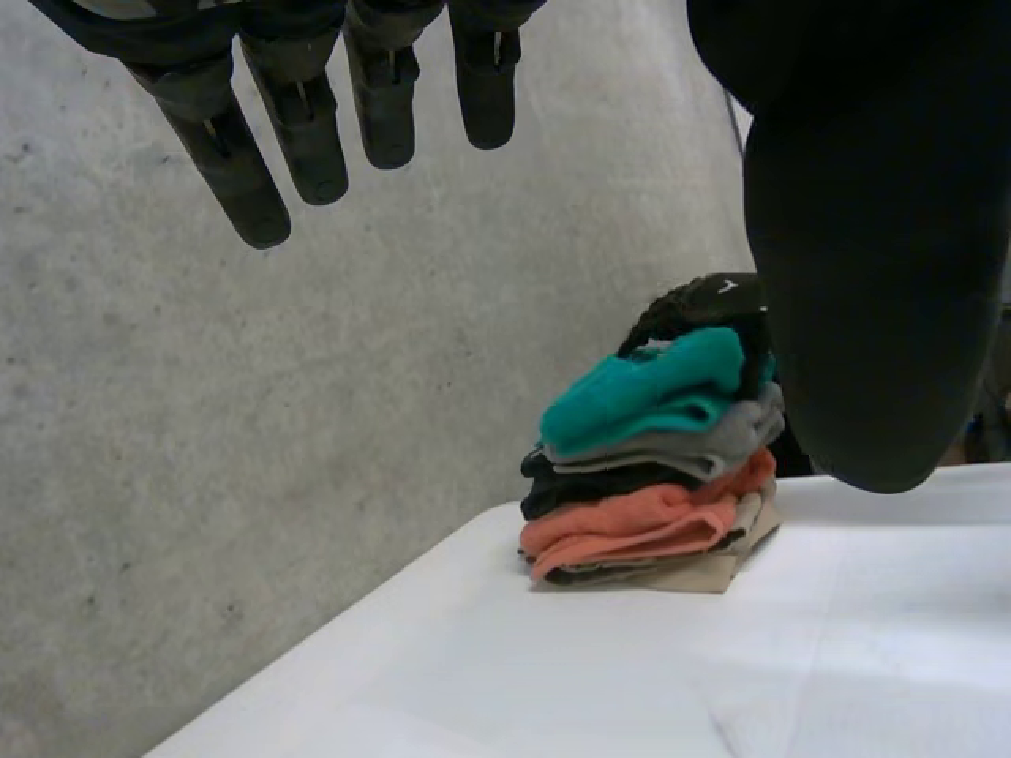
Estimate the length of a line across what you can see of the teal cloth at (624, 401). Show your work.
Real size ≈ 20.2 cm
Endpoints: (541, 427), (741, 367)
Size in the image = √((741 − 541)² + (427 − 367)²) = 209 px
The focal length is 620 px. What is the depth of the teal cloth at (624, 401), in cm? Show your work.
Distance = focal length × real size ÷ size in the image = 620 × 20.2 ÷ 209 = 59.9 cm
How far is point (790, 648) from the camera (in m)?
0.434
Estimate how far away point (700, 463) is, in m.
0.559
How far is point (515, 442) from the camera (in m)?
1.090
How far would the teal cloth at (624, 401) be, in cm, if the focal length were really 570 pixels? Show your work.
Distance = focal length × real size ÷ size in the image = 570 × 20.2 ÷ 209 = 55.1 cm
